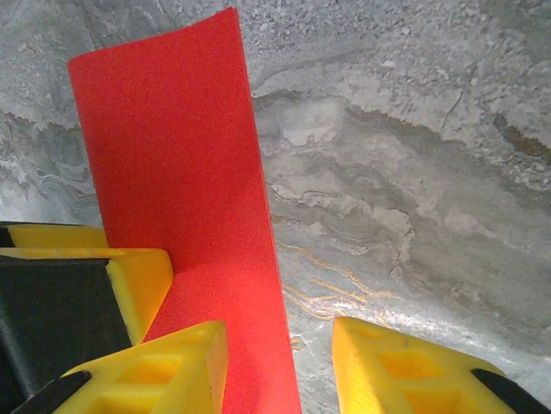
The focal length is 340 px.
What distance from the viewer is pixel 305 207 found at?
0.124m

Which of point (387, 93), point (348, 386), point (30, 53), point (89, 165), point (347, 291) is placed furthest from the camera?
point (30, 53)

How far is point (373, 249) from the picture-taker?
11.3cm

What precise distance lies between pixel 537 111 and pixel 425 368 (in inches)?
2.64

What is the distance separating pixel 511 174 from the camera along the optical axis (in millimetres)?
87

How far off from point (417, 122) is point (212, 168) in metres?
0.083

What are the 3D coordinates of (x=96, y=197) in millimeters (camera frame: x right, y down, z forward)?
(-112, -6, 208)

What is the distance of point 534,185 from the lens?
8.5cm

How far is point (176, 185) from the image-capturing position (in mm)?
156

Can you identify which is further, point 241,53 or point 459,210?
point 241,53

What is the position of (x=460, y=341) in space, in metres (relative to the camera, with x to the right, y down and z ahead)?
(0.056, 0.041, 0.102)

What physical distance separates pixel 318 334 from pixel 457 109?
0.303ft

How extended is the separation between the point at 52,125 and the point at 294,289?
200 millimetres

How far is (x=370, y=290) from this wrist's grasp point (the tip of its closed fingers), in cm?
3.9

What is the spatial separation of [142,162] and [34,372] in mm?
95

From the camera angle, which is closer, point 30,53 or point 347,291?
point 347,291

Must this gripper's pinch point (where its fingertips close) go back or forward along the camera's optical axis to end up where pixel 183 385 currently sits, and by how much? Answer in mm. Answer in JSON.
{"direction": "back", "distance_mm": 34}

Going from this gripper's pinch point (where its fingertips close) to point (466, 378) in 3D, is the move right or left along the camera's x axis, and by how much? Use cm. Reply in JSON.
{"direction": "right", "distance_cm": 3.3}

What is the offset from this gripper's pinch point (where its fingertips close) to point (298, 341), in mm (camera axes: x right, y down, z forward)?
(8, 20, 45)

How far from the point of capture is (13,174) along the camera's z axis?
27.7cm

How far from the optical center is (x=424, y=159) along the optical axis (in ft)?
0.323

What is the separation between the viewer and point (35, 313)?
105mm

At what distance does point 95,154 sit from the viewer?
189 millimetres

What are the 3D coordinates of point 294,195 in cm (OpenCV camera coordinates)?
(0.7, -0.4, 12.6)

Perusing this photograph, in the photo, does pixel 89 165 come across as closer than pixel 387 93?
No

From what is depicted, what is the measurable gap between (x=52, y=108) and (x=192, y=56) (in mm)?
137

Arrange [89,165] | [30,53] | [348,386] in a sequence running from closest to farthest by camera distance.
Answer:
1. [348,386]
2. [89,165]
3. [30,53]
